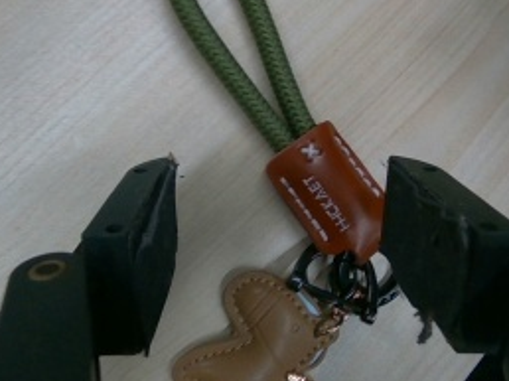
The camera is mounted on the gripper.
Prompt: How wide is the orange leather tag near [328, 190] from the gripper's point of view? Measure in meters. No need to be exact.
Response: ~0.02 m

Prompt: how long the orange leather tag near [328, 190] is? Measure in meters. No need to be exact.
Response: ~0.04 m

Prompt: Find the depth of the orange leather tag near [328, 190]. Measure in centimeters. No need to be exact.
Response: ~12 cm

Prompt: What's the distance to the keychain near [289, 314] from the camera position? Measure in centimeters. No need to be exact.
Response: ~12 cm

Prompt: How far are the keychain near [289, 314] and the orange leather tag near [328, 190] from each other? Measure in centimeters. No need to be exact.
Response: ~4 cm

